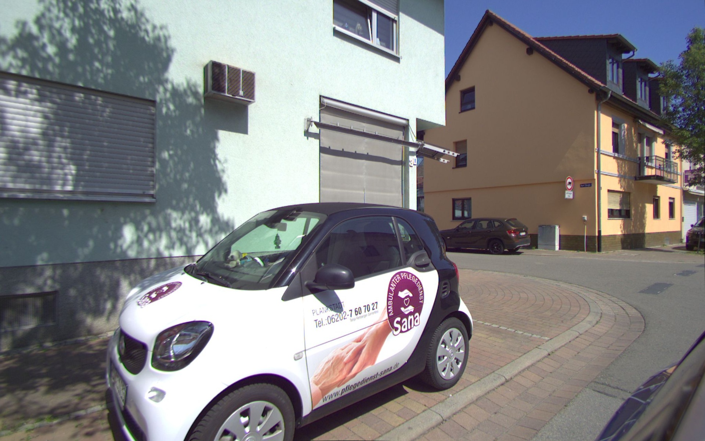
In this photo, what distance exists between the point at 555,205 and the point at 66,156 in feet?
57.8

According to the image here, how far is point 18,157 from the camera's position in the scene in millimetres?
3986

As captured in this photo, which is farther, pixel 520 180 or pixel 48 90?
pixel 520 180

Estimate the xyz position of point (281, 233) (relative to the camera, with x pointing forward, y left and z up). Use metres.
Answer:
(2.89, 0.53, -0.13)

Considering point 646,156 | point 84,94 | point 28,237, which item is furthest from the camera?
point 646,156

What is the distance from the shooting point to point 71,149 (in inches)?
168

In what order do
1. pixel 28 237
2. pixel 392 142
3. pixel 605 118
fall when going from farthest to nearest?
1. pixel 605 118
2. pixel 392 142
3. pixel 28 237

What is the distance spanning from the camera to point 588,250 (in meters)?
15.0

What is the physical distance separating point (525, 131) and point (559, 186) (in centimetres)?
307

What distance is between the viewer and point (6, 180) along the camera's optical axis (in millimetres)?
3909

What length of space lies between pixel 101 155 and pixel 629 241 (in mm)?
20542

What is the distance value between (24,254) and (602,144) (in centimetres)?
1836

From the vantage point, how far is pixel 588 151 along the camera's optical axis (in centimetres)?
1529

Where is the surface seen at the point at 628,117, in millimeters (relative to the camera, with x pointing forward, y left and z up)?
(17181, -13239, 4474)

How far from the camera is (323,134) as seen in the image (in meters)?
6.73

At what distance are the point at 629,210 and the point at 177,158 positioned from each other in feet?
67.2

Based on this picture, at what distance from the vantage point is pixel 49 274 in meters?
4.07

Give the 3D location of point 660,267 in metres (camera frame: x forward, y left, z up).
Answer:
(10.10, -8.65, -1.36)

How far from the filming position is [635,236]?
1763 cm

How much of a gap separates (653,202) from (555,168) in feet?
24.5

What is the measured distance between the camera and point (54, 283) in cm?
408

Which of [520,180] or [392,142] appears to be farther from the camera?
[520,180]

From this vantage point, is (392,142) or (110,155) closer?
(110,155)
